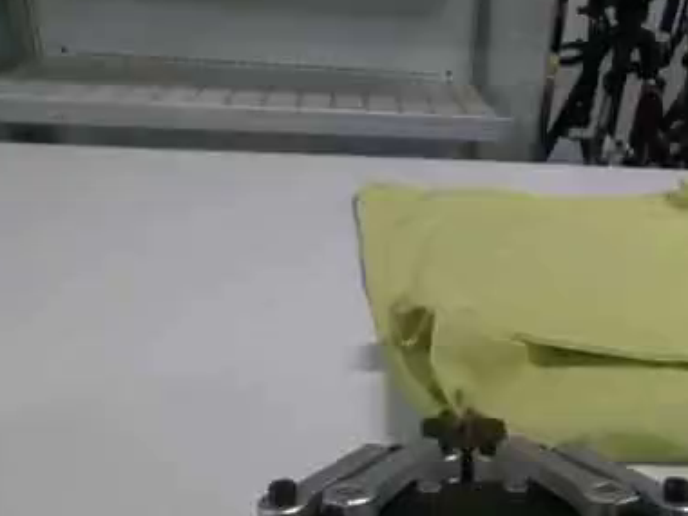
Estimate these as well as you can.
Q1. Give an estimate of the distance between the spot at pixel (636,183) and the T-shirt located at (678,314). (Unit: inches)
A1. 9.8

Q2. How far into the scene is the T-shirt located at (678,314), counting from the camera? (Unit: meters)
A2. 0.313

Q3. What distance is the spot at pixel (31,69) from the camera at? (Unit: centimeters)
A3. 118.5

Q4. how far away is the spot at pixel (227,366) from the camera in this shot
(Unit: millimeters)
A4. 276

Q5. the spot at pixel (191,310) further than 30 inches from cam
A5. Nope

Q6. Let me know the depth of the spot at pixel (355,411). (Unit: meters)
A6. 0.248

